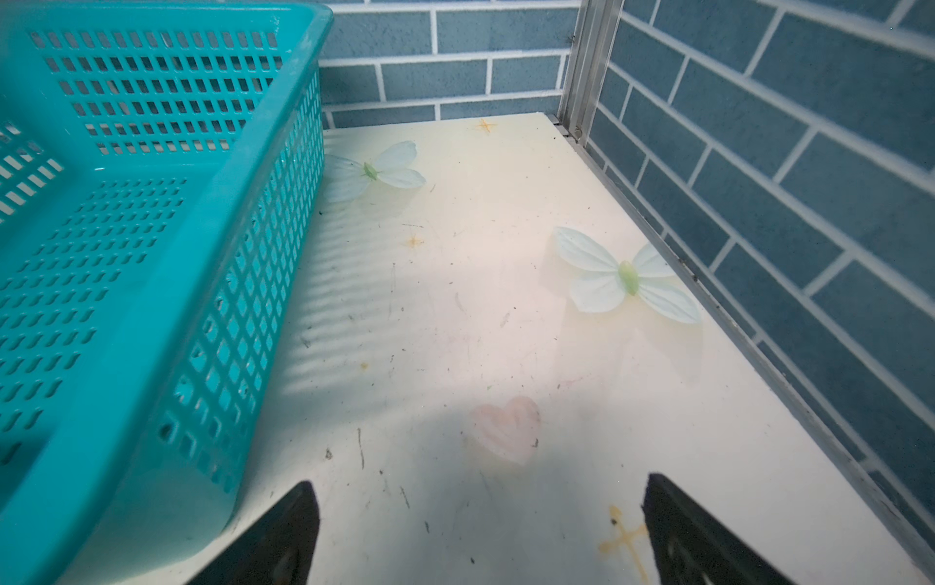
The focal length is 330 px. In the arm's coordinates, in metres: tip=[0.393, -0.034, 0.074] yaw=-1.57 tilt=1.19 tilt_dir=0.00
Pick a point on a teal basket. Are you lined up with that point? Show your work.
Teal basket: pixel (163, 151)
Where the gripper would land if it went straight down: (470, 532)
Gap right in the image: about -0.282 m
Gap up in the image: about 0.262 m
Image right, in the arm's axes = (cos(yaw), sin(yaw)) = (cos(-1.57), sin(-1.57)) = (0.001, -1.000)
Image up, in the arm's axes = (-sin(yaw), cos(yaw)) = (1.000, 0.001)
Move = gap right * image right + gap up * image up = -0.282 * (0.001, -1.000) + 0.262 * (1.000, 0.001) = (0.262, 0.282) m
Target = tip + move = (0.393, -0.034) + (0.262, 0.282) = (0.655, 0.248) m
Length of the move = sqrt(0.262^2 + 0.282^2) = 0.385 m
Lined up (within 0.02 m)? 0.385 >= 0.02, so no
